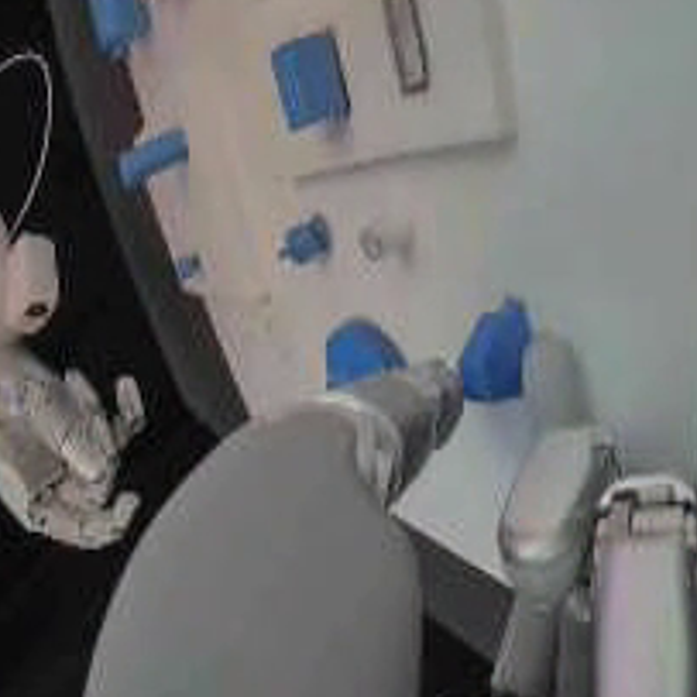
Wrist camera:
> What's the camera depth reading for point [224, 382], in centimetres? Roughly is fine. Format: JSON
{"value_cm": 49}
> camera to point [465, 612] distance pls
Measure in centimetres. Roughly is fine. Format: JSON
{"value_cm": 27}
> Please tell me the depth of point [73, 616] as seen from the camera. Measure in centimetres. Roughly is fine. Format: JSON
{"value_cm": 99}
